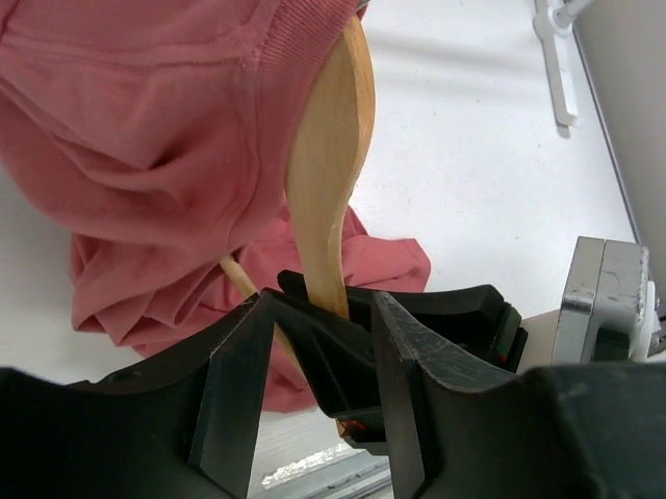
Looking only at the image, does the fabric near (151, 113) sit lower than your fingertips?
No.
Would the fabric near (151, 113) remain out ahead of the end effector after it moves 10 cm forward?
No.
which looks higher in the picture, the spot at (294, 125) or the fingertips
The spot at (294, 125).
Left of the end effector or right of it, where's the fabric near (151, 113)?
Left.
